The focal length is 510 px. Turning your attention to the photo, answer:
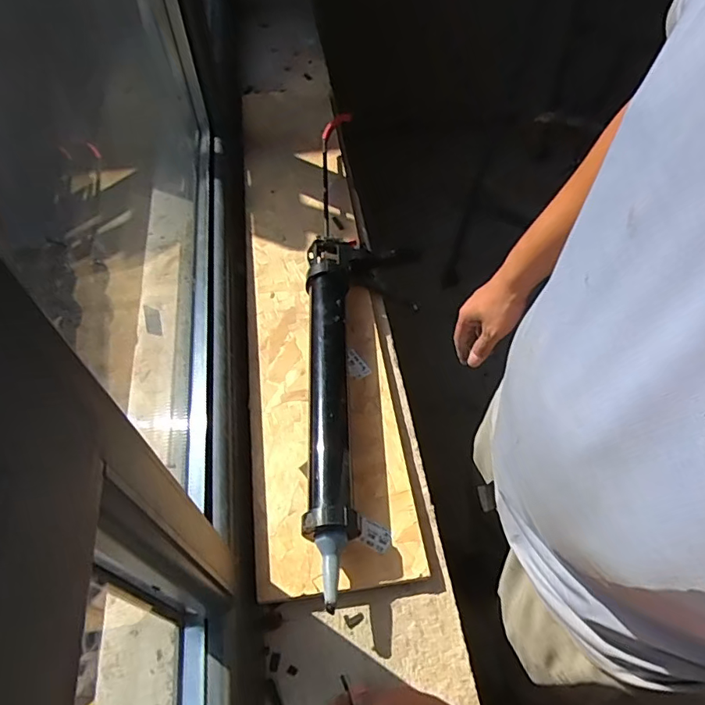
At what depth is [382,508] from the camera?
1.911ft

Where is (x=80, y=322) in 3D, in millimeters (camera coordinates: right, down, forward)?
(-384, -39, 728)

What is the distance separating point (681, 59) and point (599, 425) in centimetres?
17.2

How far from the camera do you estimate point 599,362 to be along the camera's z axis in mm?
267

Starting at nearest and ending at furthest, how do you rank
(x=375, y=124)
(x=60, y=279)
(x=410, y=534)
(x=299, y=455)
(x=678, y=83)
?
(x=678, y=83) < (x=410, y=534) < (x=299, y=455) < (x=60, y=279) < (x=375, y=124)

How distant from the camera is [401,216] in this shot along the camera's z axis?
1.86 m

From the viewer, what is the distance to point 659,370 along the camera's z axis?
0.749ft

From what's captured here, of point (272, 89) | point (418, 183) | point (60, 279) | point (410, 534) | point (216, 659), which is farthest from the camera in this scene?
point (418, 183)

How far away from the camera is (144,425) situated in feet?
2.20

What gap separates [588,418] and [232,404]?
0.46 m

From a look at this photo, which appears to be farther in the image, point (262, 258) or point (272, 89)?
point (272, 89)

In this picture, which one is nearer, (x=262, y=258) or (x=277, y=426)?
(x=277, y=426)

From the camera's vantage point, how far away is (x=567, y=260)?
1.015 feet

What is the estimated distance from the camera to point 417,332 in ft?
6.10

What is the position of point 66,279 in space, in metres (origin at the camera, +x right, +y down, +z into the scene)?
(-0.417, -0.103, 0.758)

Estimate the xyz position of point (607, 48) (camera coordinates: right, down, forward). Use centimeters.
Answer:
(81.4, -96.5, 166.7)

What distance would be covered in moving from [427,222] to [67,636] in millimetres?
1812

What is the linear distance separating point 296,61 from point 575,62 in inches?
39.38

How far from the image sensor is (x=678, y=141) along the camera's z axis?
0.723ft

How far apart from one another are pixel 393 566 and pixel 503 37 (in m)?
1.60

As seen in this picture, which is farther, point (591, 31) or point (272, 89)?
point (591, 31)

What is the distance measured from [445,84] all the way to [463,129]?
0.568 ft

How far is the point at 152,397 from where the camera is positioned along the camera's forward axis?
27.21 inches
